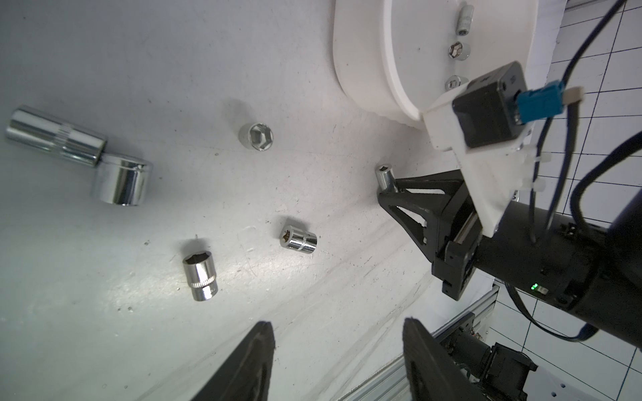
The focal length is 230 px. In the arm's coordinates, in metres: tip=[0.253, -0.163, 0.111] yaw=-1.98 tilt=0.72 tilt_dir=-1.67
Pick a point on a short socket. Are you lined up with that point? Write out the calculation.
Short socket: at (299, 240)
Going straight down, the gripper lands at: (246, 246)
Error right in the picture ≈ 0.035 m
Error up in the picture ≈ 0.000 m
Picture right, in the arm's axes = (cos(yaw), sin(yaw)) = (cos(-1.98), sin(-1.98)) = (-0.398, -0.917)
Picture up, in the arm's axes = (-sin(yaw), cos(yaw)) = (0.917, -0.398)
Move = error right × picture right + error up × picture up = 0.035 × (-0.398, -0.917) + 0.000 × (0.917, -0.398) = (-0.014, -0.032) m
Goal = tip + move = (0.253, -0.163) + (-0.014, -0.032) = (0.239, -0.195) m
Distance to move = √((-0.014)² + (-0.032)²) = 0.035 m
Lined up (within 0.02 m)? 0.035 ≥ 0.02, so no
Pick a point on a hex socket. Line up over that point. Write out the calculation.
Hex socket: at (256, 136)
Going straight down, the gripper lands at: (246, 246)
Error right in the picture ≈ 0.007 m
Error up in the picture ≈ 0.073 m
Picture right, in the arm's axes = (cos(yaw), sin(yaw)) = (cos(-1.98), sin(-1.98)) = (-0.398, -0.917)
Picture up, in the arm's axes = (-sin(yaw), cos(yaw)) = (0.917, -0.398)
Move = error right × picture right + error up × picture up = 0.007 × (-0.398, -0.917) + 0.073 × (0.917, -0.398) = (0.064, -0.035) m
Goal = tip + move = (0.253, -0.163) + (0.064, -0.035) = (0.317, -0.198) m
Distance to move = √(0.064² + (-0.035)²) = 0.073 m
Already lined up (within 0.02 m)? 0.073 ≥ 0.02, so no
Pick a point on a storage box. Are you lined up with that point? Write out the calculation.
Storage box: at (364, 70)
Going straight down, the gripper lands at: (246, 246)
Error right in the picture ≈ 0.070 m
Error up in the picture ≈ 0.111 m
Picture right, in the arm's axes = (cos(yaw), sin(yaw)) = (cos(-1.98), sin(-1.98)) = (-0.398, -0.917)
Picture up, in the arm's axes = (-sin(yaw), cos(yaw)) = (0.917, -0.398)
Move = error right × picture right + error up × picture up = 0.070 × (-0.398, -0.917) + 0.111 × (0.917, -0.398) = (0.074, -0.108) m
Goal = tip + move = (0.253, -0.163) + (0.074, -0.108) = (0.327, -0.271) m
Distance to move = √(0.074² + (-0.108)²) = 0.131 m
Lined up (within 0.02 m)? 0.131 ≥ 0.02, so no
